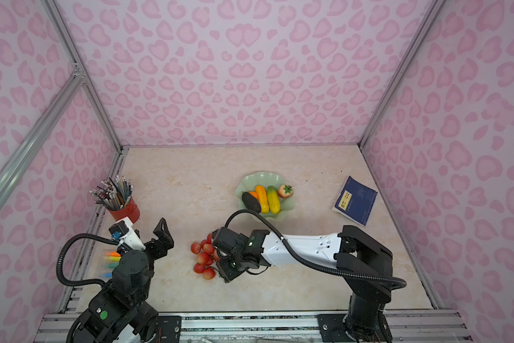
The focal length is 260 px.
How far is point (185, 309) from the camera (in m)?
0.790
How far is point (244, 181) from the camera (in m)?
1.049
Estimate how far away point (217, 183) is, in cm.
109.8
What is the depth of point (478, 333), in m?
0.717
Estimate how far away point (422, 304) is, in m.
0.798
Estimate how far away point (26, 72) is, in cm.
72.9
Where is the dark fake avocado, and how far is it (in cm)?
(248, 199), 96.5 cm
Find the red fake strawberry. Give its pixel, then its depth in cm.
(285, 190), 96.4 cm
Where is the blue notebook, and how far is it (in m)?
(356, 200), 1.025 m
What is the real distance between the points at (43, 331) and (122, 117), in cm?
80.9
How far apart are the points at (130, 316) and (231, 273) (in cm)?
29.7
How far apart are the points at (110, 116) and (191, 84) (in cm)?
40.7
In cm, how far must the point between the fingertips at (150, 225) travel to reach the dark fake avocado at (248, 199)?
38.3
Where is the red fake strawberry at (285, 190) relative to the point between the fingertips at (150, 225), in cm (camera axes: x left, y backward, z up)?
-44.0, -23.3, 7.7
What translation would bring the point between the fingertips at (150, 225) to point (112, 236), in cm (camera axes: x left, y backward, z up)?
4.1, 14.9, 0.8
